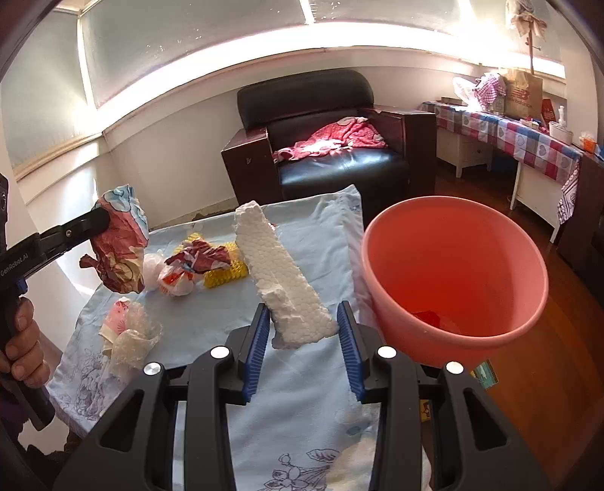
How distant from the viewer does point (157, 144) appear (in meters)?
1.250

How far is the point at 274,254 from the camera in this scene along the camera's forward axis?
13.8cm

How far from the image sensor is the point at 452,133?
1.271 meters

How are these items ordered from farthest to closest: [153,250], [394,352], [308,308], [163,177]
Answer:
[163,177] → [153,250] → [308,308] → [394,352]

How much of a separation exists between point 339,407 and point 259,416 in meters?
0.069

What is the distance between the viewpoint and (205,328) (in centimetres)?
24.8

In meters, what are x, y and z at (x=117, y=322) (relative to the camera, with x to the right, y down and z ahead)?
(-0.246, 0.098, 0.225)

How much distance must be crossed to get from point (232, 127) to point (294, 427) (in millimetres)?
1563

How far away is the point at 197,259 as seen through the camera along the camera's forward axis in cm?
28.7

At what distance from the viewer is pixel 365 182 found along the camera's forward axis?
894mm

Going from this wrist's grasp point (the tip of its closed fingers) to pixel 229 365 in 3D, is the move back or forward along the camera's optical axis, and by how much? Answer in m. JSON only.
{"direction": "back", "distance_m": 0.054}

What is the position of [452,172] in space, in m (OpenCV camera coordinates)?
(1.161, -0.593, 1.467)

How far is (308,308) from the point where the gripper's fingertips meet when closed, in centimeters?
1.2

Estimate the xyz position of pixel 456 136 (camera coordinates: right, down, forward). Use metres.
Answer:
(1.086, -0.797, 1.242)

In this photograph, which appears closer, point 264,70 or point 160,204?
point 264,70

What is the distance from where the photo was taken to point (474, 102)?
1.039 m

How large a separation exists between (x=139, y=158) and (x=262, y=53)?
109.1 centimetres

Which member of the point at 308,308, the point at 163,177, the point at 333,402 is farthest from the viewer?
the point at 163,177

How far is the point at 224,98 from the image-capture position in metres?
1.181

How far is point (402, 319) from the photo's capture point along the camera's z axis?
16.4cm

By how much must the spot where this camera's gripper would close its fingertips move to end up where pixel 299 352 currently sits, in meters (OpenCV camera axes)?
(-0.004, 0.060, 0.073)

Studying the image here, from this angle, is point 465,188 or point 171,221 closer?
point 465,188

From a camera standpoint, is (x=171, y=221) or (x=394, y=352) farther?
(x=171, y=221)

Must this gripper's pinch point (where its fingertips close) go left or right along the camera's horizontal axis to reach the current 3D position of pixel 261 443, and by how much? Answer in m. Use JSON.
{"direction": "left", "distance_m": 0.035}

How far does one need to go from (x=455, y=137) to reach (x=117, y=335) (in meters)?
1.916

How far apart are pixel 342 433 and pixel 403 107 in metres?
1.900

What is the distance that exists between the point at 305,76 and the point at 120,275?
145.1 cm
